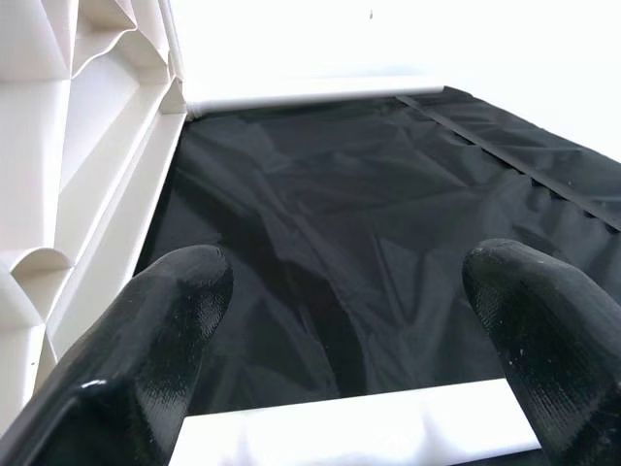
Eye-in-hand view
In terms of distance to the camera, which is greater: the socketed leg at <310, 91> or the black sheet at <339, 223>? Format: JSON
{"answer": "socketed leg"}
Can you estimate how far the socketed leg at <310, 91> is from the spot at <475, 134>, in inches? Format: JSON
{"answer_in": 9.2}
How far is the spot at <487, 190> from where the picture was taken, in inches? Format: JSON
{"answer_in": 14.9}
